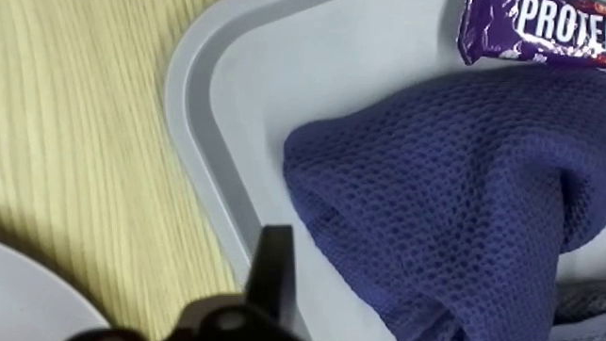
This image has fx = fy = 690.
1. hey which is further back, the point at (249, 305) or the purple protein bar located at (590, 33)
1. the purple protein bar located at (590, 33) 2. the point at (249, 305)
1
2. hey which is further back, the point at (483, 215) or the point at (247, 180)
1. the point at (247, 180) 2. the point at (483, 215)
1
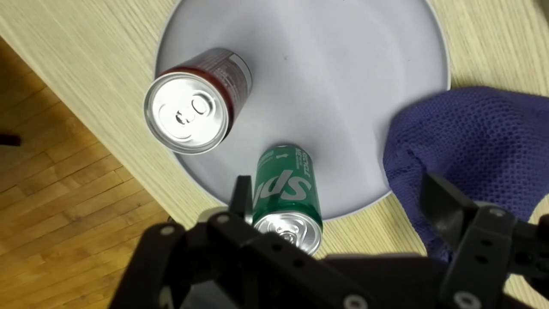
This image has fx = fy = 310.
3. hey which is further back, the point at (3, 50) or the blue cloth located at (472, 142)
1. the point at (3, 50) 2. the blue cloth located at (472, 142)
1
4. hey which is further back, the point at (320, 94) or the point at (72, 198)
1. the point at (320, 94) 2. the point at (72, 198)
2
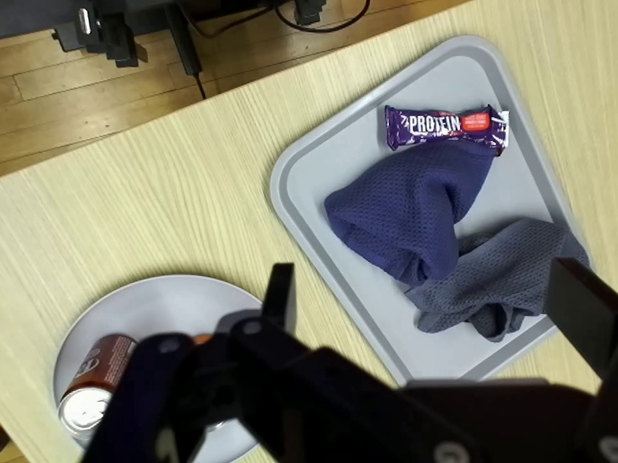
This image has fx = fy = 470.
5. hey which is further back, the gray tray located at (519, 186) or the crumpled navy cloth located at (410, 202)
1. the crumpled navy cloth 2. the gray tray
2
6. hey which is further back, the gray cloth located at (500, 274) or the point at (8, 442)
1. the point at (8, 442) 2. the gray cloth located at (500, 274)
1
